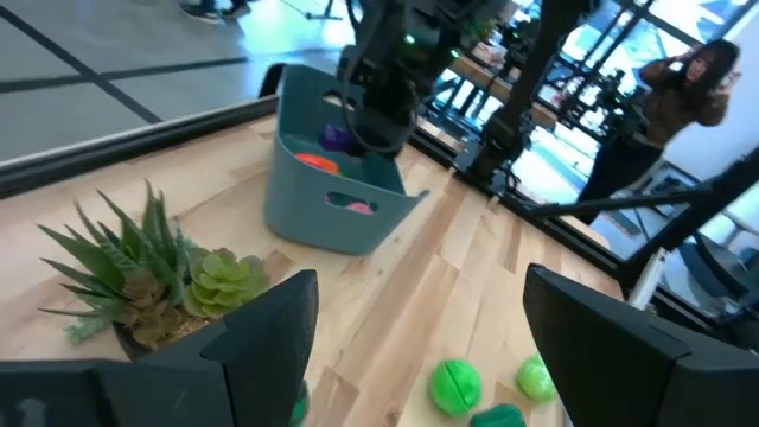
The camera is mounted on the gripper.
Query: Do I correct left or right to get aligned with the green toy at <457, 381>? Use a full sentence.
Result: In this image, the green toy at <457, 381> sits on the gripper's right.
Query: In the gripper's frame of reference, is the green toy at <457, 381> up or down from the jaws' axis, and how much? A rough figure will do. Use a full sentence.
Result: In the end effector frame, the vertical misalignment between the approach axis and the green toy at <457, 381> is 21 cm down.
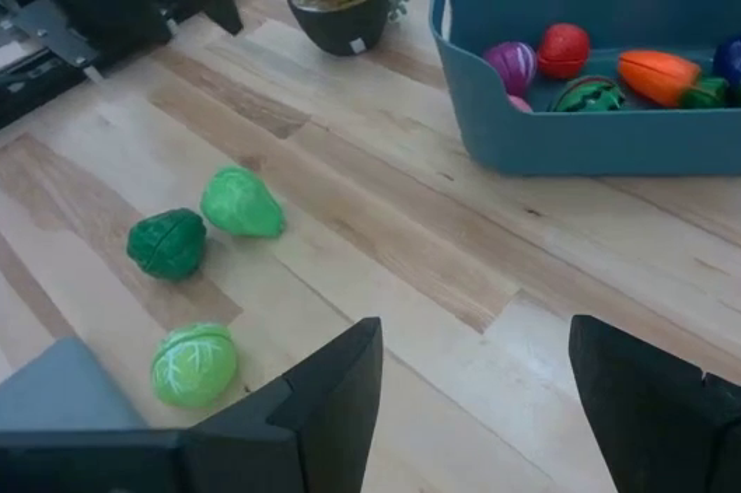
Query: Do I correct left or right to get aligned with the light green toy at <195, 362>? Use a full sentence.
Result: In this image, the light green toy at <195, 362> sits on the gripper's left.
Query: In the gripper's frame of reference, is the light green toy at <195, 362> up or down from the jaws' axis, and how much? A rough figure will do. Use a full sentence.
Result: In the end effector frame, the vertical misalignment between the approach axis and the light green toy at <195, 362> is 10 cm down.
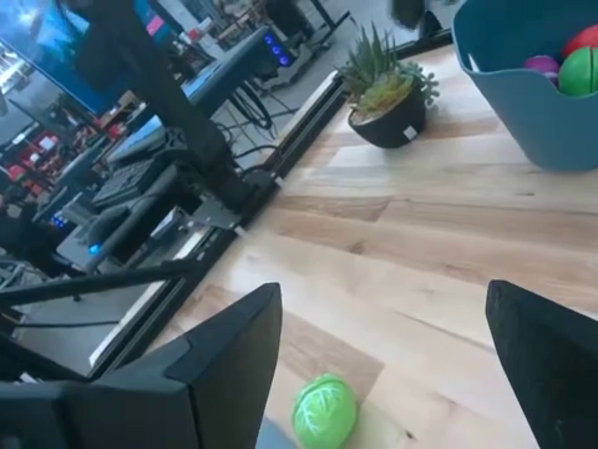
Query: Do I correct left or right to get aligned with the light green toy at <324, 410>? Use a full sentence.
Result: In this image, the light green toy at <324, 410> sits on the gripper's left.
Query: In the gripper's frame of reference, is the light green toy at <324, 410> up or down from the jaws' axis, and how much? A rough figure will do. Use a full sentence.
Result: In the end effector frame, the vertical misalignment between the approach axis and the light green toy at <324, 410> is 16 cm down.
